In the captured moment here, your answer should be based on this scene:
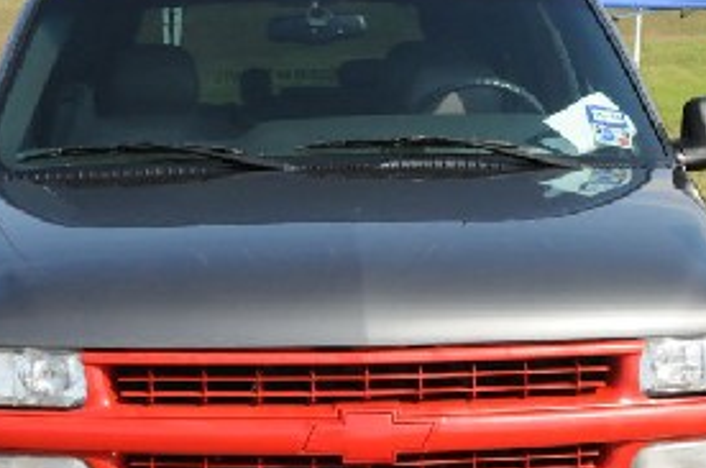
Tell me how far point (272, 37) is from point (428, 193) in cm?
106

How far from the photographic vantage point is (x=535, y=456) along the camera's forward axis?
3.94m

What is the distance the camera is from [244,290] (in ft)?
12.9

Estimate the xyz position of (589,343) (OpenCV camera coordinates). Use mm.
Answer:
(465, 216, 3921)

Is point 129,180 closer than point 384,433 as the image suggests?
No

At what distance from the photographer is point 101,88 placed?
5261 mm

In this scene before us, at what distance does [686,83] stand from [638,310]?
21.7 m

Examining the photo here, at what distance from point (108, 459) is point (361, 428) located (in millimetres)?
501

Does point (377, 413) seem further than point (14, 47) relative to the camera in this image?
No

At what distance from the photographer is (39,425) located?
12.7 ft

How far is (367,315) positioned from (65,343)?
59 centimetres

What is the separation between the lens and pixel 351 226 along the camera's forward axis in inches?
169

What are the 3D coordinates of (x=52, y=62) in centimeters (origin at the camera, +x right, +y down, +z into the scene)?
(-81, -46, 536)

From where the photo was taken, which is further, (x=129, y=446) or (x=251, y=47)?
(x=251, y=47)

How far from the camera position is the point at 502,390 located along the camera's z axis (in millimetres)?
3911

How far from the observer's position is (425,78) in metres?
5.36

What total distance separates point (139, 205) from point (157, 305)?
0.68 m

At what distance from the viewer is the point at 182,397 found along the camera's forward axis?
390 cm

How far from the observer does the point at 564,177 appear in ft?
15.8

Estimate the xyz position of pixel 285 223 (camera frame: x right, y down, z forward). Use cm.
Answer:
(-15, -2, 433)

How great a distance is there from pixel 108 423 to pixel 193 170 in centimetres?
113
